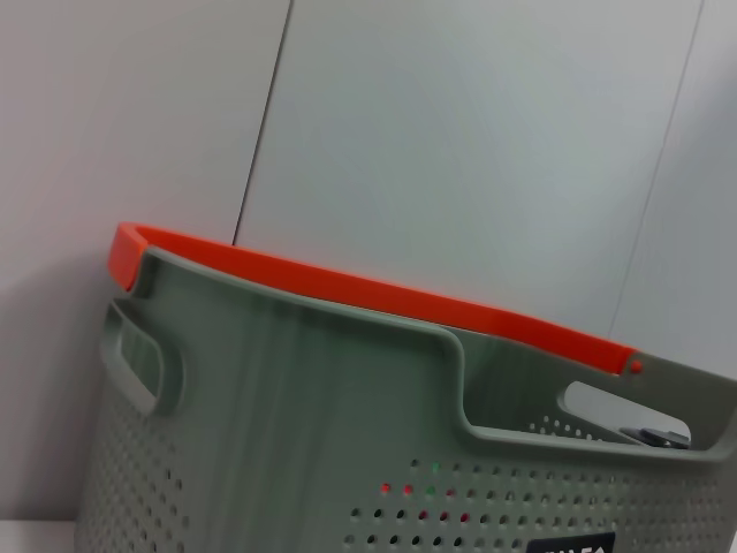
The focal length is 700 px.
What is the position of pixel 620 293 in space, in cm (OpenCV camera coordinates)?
(25.5, 1.2, 69.6)

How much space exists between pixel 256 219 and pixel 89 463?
19.3cm

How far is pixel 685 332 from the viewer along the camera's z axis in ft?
2.48

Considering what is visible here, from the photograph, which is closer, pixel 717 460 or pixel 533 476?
pixel 533 476

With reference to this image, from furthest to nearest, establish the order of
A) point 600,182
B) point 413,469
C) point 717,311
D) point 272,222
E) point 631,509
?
point 717,311 > point 600,182 > point 272,222 > point 631,509 > point 413,469

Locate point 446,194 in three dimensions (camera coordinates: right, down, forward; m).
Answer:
(0.069, -0.072, 0.575)

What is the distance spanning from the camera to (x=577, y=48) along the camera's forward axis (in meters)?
0.61

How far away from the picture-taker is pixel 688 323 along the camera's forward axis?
75.5 cm

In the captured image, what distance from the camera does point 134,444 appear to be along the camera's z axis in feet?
1.10

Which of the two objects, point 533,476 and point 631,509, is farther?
point 631,509

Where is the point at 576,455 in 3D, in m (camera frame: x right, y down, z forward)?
(0.093, 0.076, 0.307)

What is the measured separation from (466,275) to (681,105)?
0.944ft

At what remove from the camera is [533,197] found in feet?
2.04

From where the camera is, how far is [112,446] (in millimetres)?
375

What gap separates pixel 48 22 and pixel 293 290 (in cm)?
22.8

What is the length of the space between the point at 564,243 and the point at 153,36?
0.40 m

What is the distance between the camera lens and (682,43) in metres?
0.67

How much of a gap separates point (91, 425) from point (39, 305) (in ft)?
0.29

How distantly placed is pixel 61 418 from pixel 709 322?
656 millimetres

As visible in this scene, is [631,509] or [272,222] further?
[272,222]

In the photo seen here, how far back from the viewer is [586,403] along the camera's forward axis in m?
0.71

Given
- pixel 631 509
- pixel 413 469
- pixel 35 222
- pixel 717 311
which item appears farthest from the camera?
pixel 717 311

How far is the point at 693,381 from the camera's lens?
477 millimetres
